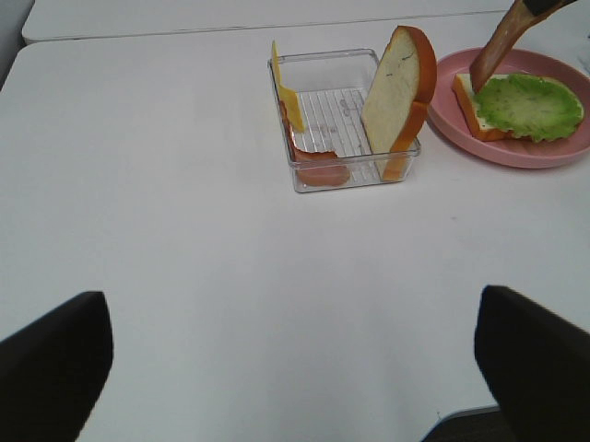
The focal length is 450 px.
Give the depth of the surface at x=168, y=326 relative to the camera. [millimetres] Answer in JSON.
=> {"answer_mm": 383}
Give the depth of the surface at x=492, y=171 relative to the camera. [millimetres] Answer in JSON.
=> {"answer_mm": 503}
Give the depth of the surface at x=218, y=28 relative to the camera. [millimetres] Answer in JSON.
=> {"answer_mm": 693}
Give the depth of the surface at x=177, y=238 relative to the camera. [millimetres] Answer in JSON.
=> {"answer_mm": 441}
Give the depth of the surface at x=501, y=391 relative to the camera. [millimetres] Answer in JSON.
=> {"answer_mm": 110}
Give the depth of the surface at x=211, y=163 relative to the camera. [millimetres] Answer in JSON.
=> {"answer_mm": 507}
